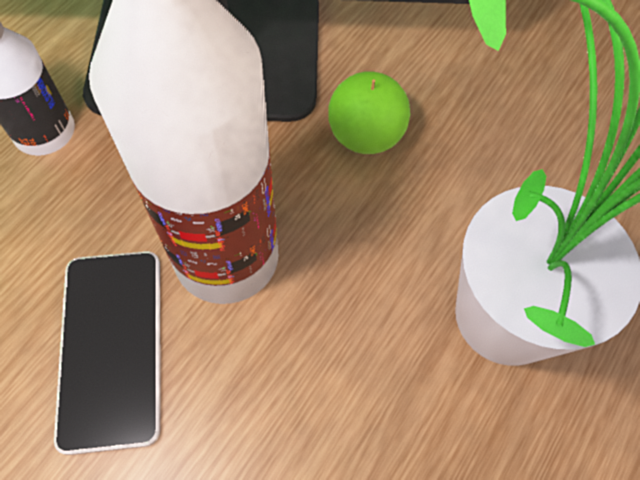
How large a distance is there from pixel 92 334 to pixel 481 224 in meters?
0.306

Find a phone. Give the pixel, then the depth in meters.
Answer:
(109, 354), 0.491 meters

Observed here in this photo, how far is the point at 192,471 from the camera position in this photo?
1.519ft

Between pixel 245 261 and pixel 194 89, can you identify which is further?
pixel 245 261

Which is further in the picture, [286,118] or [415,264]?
[286,118]

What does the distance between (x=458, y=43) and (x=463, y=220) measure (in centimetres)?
20.3

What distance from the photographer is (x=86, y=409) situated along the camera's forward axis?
472mm

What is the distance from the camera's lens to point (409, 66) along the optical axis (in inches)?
24.87

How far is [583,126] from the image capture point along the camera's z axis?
23.80 inches

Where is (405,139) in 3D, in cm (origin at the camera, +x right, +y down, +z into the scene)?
(7.9, -9.3, 59.4)

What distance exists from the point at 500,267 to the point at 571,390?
0.144m

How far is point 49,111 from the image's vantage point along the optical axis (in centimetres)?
54.2

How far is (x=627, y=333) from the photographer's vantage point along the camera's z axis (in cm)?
51.6

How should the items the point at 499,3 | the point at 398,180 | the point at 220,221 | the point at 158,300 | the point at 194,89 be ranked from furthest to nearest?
1. the point at 398,180
2. the point at 158,300
3. the point at 220,221
4. the point at 194,89
5. the point at 499,3

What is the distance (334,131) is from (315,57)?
0.105 meters

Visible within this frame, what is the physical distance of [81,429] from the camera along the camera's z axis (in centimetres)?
46.6

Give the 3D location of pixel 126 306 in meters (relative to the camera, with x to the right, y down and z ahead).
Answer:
(-0.154, 0.053, 0.508)

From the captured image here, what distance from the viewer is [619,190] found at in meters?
0.328
